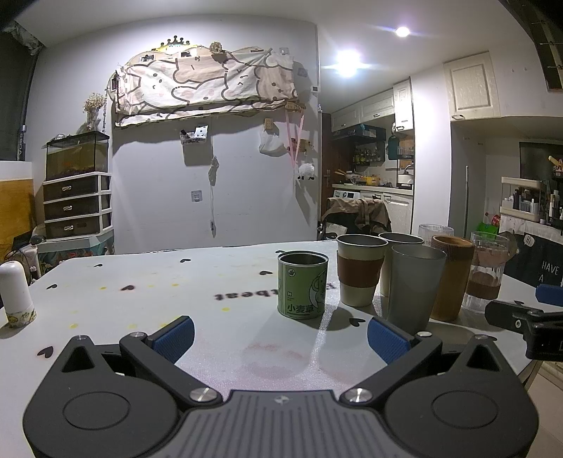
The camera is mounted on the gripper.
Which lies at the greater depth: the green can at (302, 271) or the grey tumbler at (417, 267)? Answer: the green can
